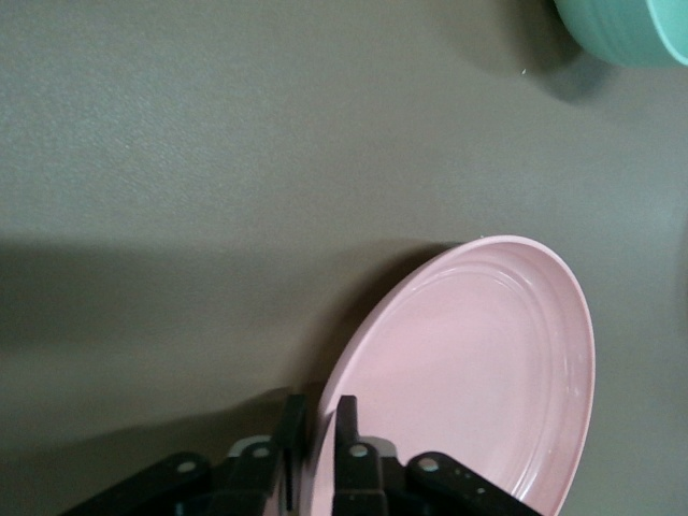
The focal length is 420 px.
1. how far is the pink plate at (484, 366) from the point at (626, 376) in real life
Round it.
Close to 20 cm.
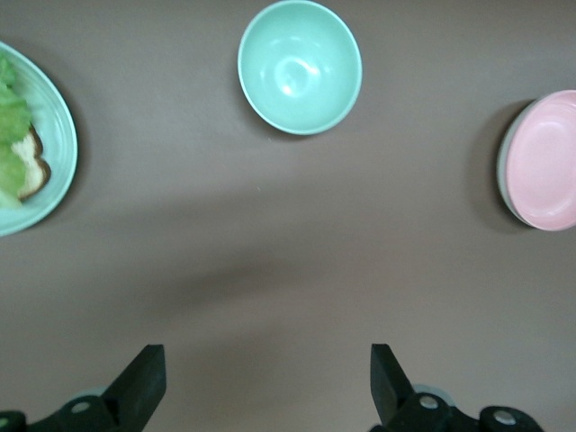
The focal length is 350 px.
2. how far is the point at (414, 138) from the pink plate at (544, 162) in real life
Round it.
Close to 22 cm.
